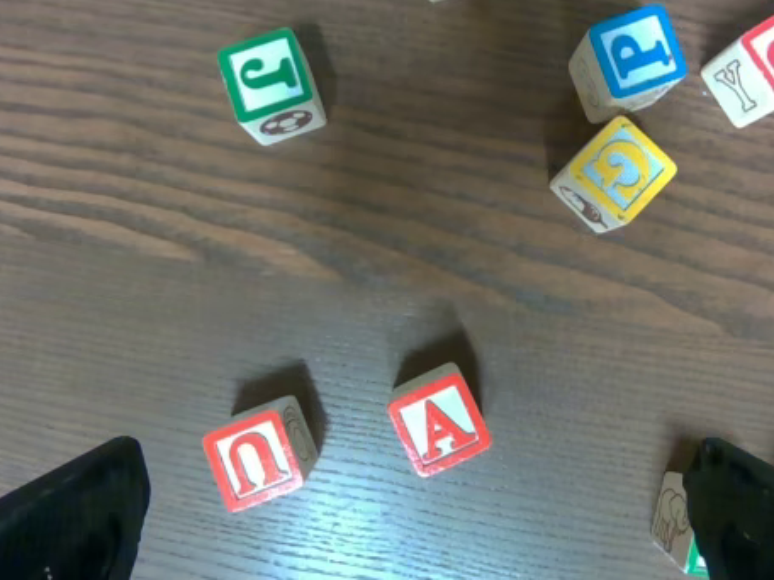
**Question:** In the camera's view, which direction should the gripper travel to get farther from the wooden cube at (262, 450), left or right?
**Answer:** right

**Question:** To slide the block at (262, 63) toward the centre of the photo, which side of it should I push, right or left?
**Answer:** left

